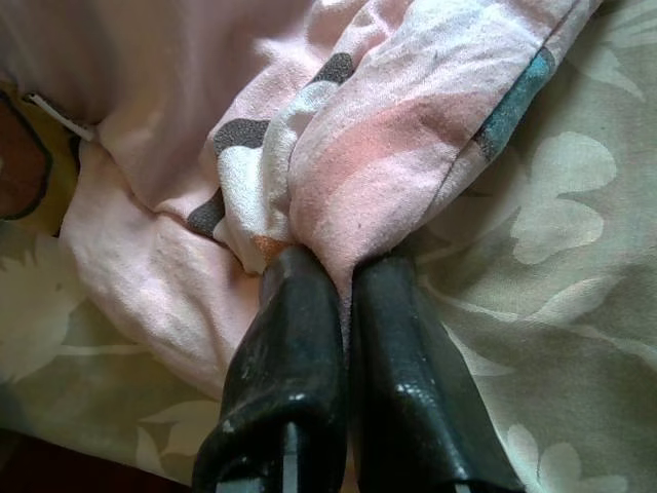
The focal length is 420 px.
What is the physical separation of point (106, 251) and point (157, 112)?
4.8 centimetres

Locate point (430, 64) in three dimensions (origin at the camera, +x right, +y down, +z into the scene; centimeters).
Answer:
(2.2, -3.9, 8.7)

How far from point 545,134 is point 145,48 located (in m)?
0.113

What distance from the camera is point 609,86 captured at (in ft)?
0.354

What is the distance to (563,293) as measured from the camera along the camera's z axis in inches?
3.92

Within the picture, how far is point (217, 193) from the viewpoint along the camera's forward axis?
12.3cm

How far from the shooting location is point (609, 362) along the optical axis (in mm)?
96

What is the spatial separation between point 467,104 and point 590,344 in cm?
6.5

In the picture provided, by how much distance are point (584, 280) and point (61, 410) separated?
0.200 m

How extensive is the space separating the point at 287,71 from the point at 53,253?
109 mm

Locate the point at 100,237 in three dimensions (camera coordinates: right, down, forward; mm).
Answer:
(-75, -2, 134)

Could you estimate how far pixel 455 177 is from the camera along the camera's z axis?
0.290ft

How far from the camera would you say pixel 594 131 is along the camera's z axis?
0.345 feet

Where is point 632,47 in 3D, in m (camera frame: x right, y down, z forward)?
(0.084, -0.054, 0.110)

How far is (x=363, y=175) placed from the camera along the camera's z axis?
0.082 meters

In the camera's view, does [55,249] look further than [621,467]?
Yes

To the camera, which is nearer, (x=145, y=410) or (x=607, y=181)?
(x=607, y=181)

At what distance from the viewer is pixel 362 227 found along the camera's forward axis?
3.07 inches

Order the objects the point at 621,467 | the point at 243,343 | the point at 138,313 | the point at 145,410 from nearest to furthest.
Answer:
the point at 243,343 < the point at 621,467 < the point at 138,313 < the point at 145,410

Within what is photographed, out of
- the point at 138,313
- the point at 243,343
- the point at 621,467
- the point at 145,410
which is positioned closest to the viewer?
the point at 243,343

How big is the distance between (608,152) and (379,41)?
0.215 ft

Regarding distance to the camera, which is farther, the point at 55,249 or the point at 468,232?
the point at 55,249

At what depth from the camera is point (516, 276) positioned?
10.0 centimetres
